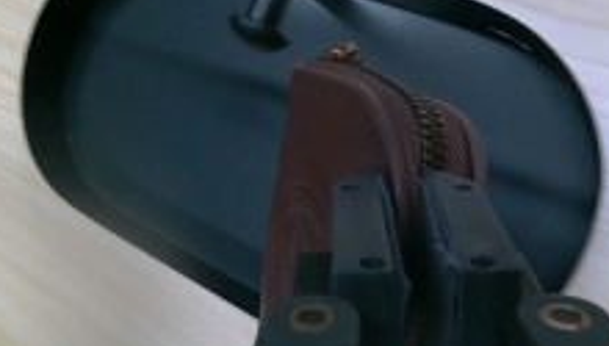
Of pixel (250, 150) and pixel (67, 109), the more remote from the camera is pixel (67, 109).
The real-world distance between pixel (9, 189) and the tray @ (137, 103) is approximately 101 mm.
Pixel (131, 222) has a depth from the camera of 323 mm.
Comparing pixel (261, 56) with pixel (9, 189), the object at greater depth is pixel (9, 189).
